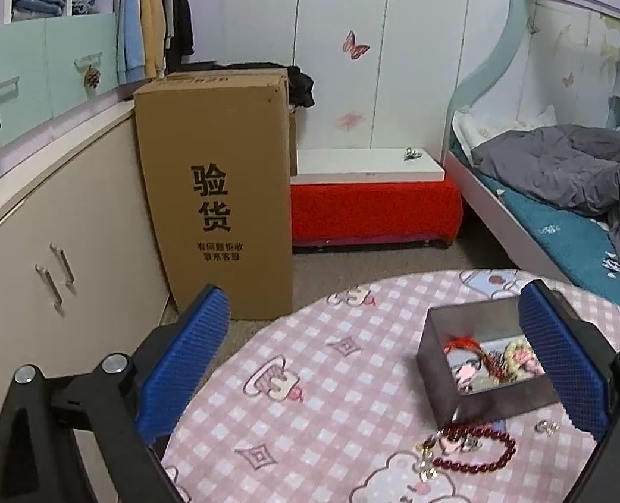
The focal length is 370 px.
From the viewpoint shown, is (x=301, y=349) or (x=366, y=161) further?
(x=366, y=161)

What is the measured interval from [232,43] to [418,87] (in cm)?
90.1

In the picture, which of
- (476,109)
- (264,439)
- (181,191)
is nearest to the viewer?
(264,439)

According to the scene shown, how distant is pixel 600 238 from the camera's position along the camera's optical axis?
0.96m

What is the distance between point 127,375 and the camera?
0.248ft

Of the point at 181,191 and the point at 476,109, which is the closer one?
the point at 181,191

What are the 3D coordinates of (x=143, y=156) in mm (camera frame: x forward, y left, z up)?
(983, 500, 255)

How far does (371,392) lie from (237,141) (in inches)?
32.40

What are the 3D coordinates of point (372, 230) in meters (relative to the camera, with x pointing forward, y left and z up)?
(1.577, -0.271, 0.088)

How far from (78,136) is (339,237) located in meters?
1.12

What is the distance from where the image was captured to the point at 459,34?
1401 millimetres

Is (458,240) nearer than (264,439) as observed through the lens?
No

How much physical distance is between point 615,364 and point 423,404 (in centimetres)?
26.5

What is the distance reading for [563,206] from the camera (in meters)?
1.09

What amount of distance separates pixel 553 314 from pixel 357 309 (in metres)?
0.32

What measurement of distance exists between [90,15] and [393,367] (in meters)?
1.07

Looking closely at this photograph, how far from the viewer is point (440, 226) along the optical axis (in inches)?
62.40

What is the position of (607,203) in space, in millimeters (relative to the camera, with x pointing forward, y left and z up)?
(971, -1032, 125)

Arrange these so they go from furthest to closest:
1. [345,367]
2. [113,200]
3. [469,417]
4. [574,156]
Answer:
1. [574,156]
2. [113,200]
3. [345,367]
4. [469,417]

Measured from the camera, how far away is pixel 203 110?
35.86 inches

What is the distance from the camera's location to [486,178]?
4.482 ft

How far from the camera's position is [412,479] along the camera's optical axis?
0.24m

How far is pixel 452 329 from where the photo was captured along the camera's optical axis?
32.5cm
